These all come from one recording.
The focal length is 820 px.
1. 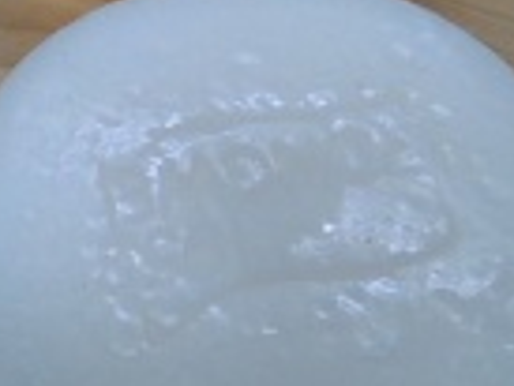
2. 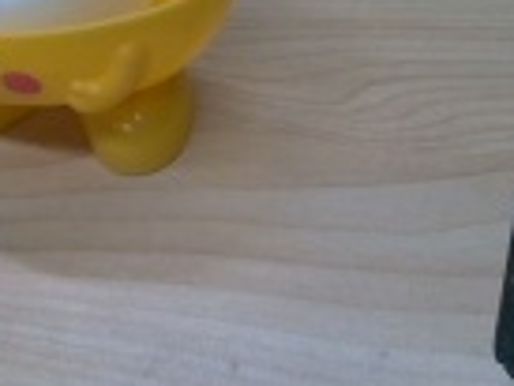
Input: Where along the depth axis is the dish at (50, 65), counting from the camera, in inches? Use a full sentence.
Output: The camera depth at the dish at (50, 65) is 7.5 inches.
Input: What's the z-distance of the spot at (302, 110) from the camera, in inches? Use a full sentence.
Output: The spot at (302, 110) has a depth from the camera of 9.3 inches.
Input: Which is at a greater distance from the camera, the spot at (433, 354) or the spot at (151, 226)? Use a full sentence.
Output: Of the spot at (433, 354) and the spot at (151, 226), the one farther from the camera is the spot at (151, 226).
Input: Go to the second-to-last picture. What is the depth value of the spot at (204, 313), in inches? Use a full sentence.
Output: The camera sees the spot at (204, 313) at a depth of 2.7 inches.
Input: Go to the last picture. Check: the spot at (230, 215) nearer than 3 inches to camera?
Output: no
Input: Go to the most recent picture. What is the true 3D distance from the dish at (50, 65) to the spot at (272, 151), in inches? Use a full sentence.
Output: In the real scene, the dish at (50, 65) and the spot at (272, 151) are separated by 2.7 inches, point to point.
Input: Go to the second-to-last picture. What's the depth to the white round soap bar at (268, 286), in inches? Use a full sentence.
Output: The depth of the white round soap bar at (268, 286) is 2.8 inches.
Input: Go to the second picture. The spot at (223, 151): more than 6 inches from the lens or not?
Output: yes
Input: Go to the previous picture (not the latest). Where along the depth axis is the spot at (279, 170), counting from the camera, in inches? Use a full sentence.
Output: The z-distance from the camera to the spot at (279, 170) is 2.9 inches.
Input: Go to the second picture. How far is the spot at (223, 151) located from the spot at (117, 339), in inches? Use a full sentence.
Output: Between the spot at (223, 151) and the spot at (117, 339), the distance is 2.5 inches.
